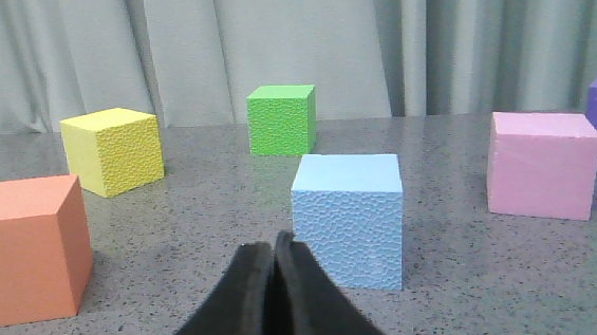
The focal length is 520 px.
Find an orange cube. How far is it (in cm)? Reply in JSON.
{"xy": [13, 248], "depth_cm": 26.8}
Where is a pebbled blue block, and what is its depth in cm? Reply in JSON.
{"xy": [347, 219], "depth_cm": 28.3}
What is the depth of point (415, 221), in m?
0.370
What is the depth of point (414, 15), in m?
0.613
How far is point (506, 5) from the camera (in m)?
0.637
